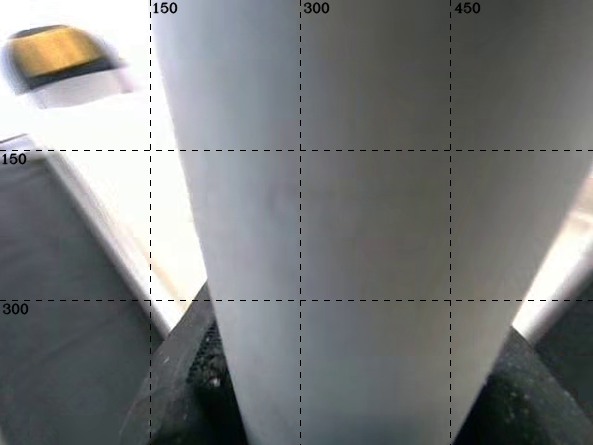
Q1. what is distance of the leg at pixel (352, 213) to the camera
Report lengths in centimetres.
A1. 4.0

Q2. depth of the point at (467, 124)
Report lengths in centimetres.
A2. 3.6

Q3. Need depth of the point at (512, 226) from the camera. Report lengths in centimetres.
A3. 4.4

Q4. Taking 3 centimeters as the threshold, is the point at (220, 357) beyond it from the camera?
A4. Yep.

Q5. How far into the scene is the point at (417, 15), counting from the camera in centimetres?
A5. 3.0

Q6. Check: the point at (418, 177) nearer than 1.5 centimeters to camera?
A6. Nope.

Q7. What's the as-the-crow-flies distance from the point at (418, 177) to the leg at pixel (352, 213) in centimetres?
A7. 0.8

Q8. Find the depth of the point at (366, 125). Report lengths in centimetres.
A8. 3.5

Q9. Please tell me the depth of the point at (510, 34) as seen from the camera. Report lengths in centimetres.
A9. 3.2

